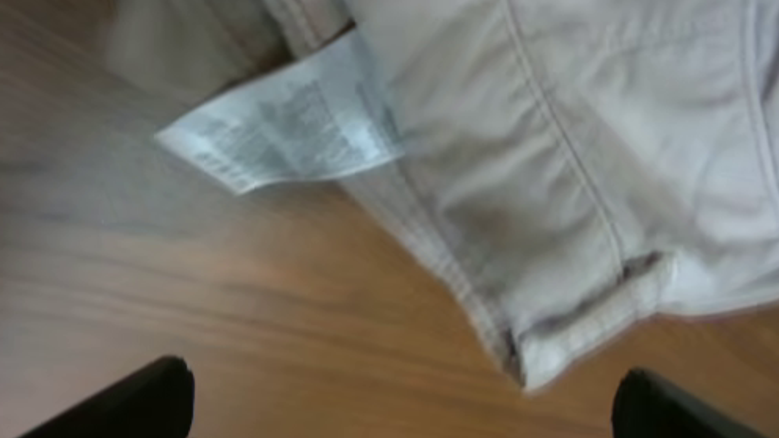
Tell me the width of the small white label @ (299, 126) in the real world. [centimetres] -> 3.7
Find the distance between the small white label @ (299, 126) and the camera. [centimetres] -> 16.2
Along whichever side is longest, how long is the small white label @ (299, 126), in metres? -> 0.063
